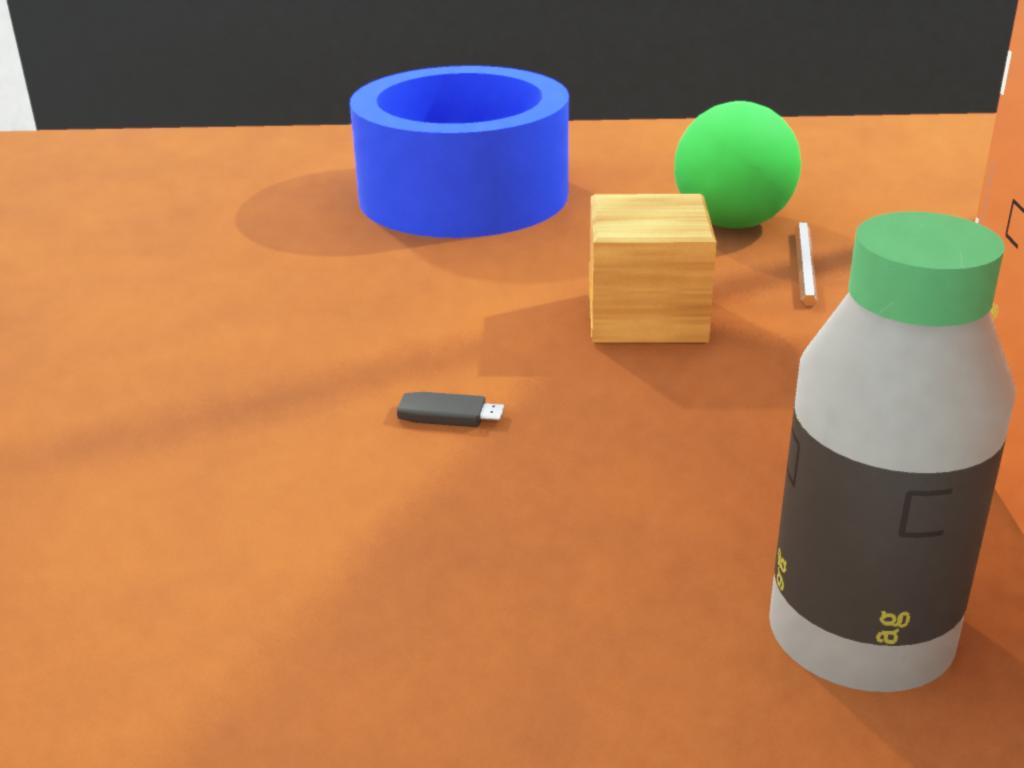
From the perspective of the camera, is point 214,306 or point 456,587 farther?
point 214,306

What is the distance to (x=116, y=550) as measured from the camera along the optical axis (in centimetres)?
33.8

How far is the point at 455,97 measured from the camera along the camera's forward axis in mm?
580

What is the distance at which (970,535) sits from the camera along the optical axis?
0.267 metres

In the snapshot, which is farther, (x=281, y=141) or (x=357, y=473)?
(x=281, y=141)

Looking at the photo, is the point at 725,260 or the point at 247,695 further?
the point at 725,260

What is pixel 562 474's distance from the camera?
0.366 metres

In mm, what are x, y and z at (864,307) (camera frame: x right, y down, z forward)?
(75, -16, 252)

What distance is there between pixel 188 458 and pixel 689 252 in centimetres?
18.4

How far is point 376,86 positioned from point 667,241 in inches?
8.15

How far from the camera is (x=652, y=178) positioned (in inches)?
22.85

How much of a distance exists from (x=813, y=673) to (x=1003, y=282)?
13.3 cm

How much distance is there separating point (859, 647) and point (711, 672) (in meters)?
0.036

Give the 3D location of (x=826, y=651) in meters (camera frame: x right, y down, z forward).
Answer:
(0.076, 0.065, 0.286)

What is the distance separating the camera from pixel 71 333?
0.453 metres

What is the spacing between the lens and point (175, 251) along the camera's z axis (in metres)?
0.517

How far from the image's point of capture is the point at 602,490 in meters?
0.359
